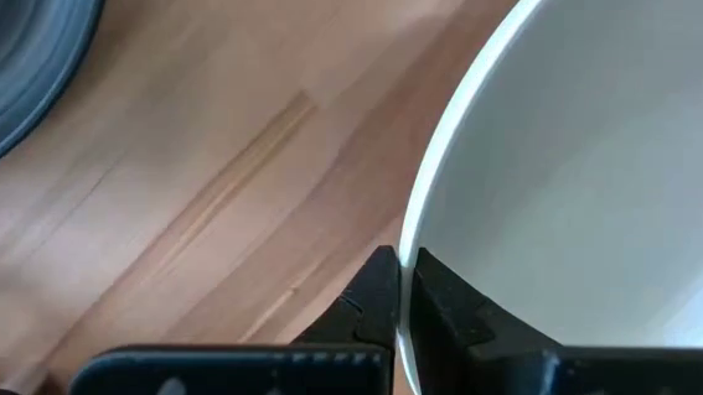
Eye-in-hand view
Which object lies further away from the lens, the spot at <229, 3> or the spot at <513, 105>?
spot at <229, 3>
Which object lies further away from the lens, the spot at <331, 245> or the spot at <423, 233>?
spot at <331, 245>
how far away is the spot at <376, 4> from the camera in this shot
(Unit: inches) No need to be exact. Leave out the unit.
6
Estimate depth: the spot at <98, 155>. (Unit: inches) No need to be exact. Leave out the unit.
6
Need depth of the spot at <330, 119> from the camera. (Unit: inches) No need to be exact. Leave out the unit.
6
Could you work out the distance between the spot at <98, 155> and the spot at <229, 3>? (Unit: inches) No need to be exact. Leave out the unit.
3
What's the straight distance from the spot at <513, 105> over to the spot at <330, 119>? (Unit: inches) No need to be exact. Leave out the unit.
3
